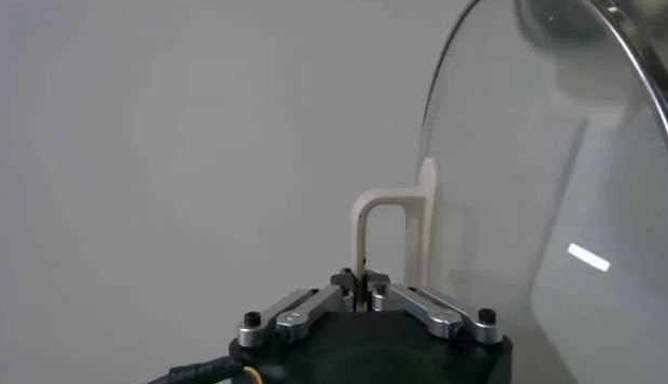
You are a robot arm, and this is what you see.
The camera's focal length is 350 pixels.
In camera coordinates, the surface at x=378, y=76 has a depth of 52.1 cm.
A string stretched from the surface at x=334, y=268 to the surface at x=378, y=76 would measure 34.0 cm.
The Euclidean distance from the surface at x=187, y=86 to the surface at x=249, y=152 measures 13.6 cm.
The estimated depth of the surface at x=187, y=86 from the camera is 55.4 cm.
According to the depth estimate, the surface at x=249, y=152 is 58.3 cm from the camera.
